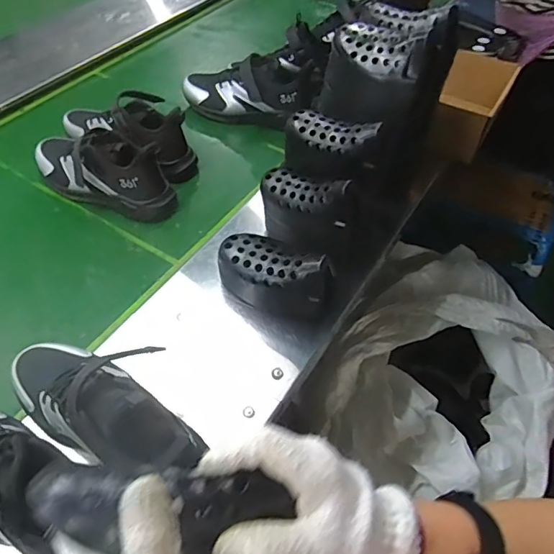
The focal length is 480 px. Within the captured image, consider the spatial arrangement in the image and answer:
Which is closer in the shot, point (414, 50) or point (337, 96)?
point (414, 50)

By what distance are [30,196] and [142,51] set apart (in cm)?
54.3

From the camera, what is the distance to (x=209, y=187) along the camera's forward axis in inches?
33.59

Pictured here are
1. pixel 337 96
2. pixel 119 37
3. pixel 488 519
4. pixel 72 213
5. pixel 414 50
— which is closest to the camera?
pixel 488 519

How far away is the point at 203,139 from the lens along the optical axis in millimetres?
923

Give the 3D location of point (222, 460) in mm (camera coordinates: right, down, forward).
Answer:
(-34, 115, 301)

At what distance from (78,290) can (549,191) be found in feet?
3.527

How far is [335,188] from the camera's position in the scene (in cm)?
58.3

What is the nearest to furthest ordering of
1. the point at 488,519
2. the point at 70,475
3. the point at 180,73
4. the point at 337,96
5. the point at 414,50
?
1. the point at 70,475
2. the point at 488,519
3. the point at 414,50
4. the point at 337,96
5. the point at 180,73

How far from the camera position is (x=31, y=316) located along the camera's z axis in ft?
2.178

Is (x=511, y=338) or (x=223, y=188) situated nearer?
(x=223, y=188)

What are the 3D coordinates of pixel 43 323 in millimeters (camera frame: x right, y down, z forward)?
(-322, 64, 660)

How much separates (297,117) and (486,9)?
84.4 centimetres

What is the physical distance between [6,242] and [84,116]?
0.281m

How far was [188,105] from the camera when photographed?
973mm

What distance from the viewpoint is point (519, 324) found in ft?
3.027

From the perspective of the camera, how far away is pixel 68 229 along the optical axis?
77.0 centimetres

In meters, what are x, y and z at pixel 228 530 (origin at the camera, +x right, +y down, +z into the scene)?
(-0.030, 0.155, 0.292)

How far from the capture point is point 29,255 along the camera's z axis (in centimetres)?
73.1

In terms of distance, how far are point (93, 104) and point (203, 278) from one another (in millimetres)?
545

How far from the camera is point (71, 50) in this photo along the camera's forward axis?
3.773 feet

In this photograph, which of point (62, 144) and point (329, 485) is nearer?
point (329, 485)

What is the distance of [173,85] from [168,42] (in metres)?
0.241
